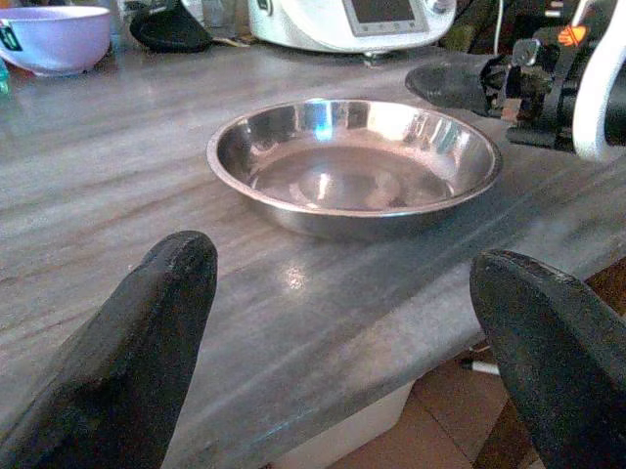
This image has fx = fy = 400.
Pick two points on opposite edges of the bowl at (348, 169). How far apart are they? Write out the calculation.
True size ≈ 13.4 cm
Endpoints: (212, 169), (500, 169)
Size in the image = 500 − 212 = 288 px
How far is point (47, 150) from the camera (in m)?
0.279
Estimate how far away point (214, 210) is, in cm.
21.0
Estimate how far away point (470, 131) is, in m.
0.228
